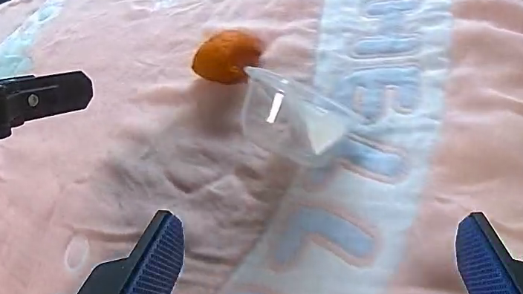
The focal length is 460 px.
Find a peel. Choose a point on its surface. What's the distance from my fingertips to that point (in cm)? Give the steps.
Where the fingertips would meet: at (323, 225), depth ≈ 12.9 cm
Peel: at (225, 57), depth ≈ 30.2 cm
Ahead = object depth - fingertip depth = 30.2 - 12.9 = 17.3 cm
Right of the fingertips ≈ -6.4 cm
Down from the fingertips ≈ -6.5 cm
Straight-line distance = sqrt(ahead^2 + right^2 + down^2) = sqrt(17.3^2 + (-6.4)^2 + (-6.5)^2) = 19.6 cm
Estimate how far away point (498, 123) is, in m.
0.225
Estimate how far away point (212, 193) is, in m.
0.257
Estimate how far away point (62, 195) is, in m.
0.297
